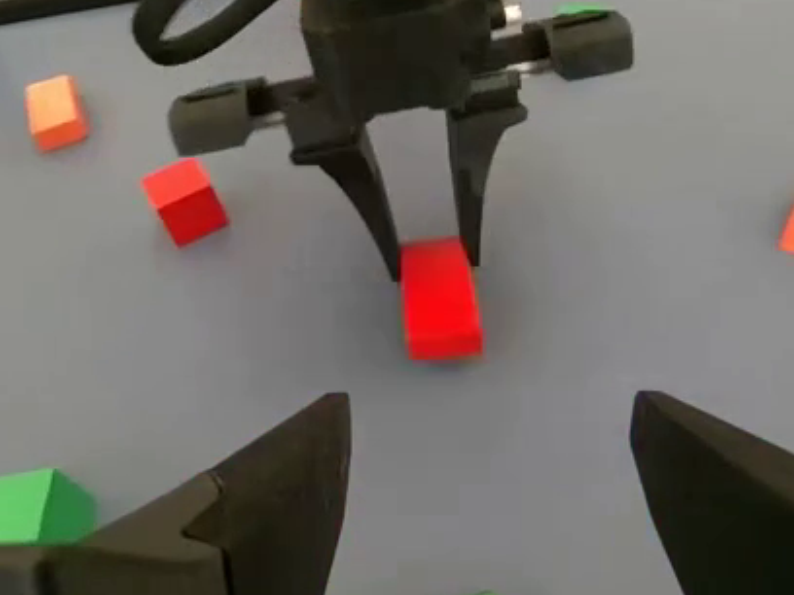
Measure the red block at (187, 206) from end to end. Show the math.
Real span ≈ 3.9 cm
Edges: (167, 166), (202, 236)
Apparent span = √((202 − 167)² + (236 − 166)²) = 78 px
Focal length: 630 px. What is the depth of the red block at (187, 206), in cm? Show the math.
Depth = focal length × real span / apparent span = 630 × 3.9 / 78 = 31.5 cm
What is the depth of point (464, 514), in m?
0.231
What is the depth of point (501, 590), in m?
0.214
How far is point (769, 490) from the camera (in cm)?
7.0
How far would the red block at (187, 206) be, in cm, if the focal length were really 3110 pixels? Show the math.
Depth = focal length × real span / apparent span = 3110 × 3.9 / 78 = 155.5 cm
